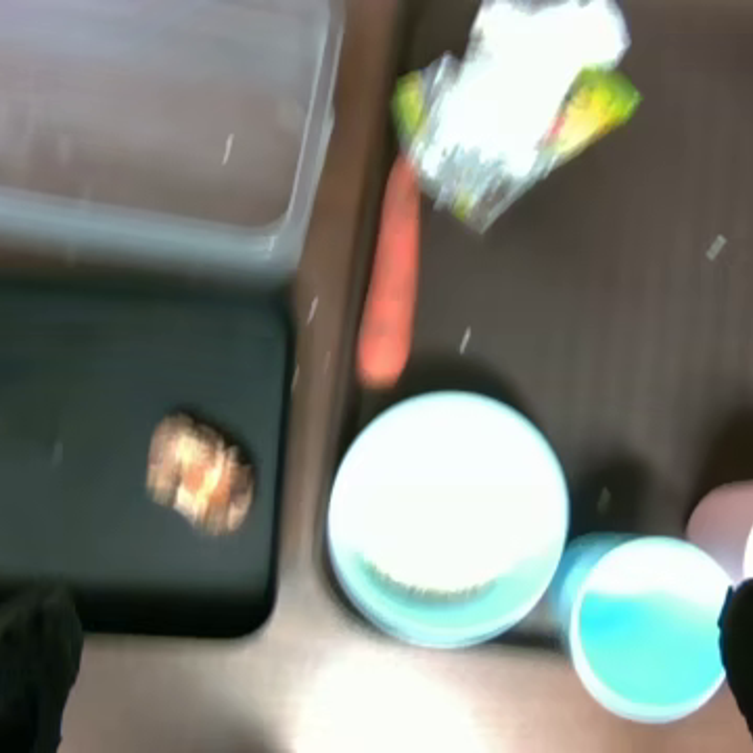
Tell me how much farther the gripper must advance to line up with the brown food scrap at 199,473. In cm, please. No need to be exact.

23 cm.

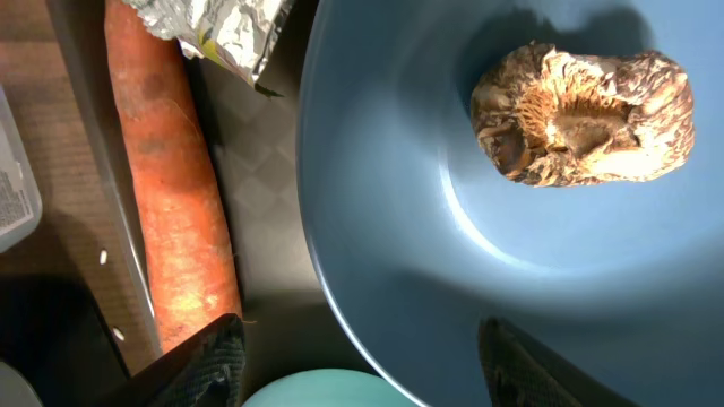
Tell me how much farther the gripper must advance to line up with the orange carrot at 189,260. In cm, please. No need to be exact.

3 cm.

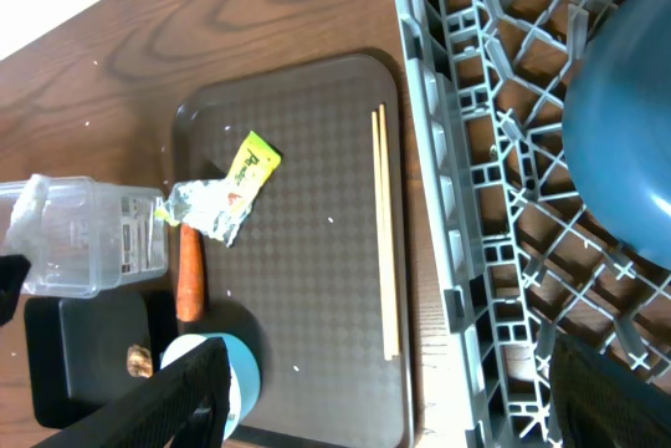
Tell me how much farther the gripper must advance to line up with the orange carrot at 191,260. In cm, please. No need to be exact.

34 cm.

